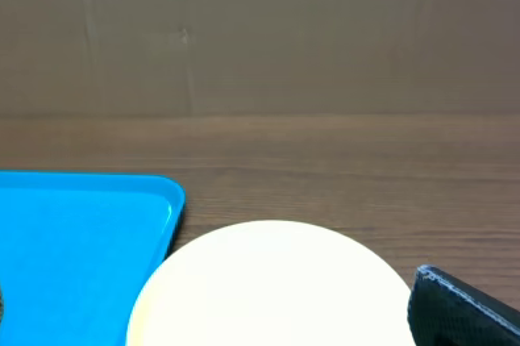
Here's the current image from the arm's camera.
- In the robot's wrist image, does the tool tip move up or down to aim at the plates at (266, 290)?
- down
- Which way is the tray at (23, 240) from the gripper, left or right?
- left
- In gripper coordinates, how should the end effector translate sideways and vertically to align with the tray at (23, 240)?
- left by 7.0 inches / down by 7.8 inches
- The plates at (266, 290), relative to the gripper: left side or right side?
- right
